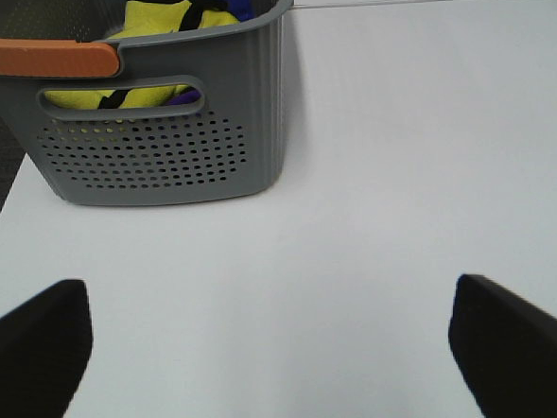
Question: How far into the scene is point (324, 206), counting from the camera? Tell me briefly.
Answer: 43.2 cm.

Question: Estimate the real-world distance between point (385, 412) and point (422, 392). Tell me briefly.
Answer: I get 3.0 cm.

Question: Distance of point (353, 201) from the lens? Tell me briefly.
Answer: It's roughly 43.4 cm from the lens.

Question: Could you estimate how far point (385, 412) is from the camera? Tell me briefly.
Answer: Estimated at 32.8 cm.

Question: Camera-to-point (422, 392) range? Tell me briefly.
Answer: It's 33.4 cm away.

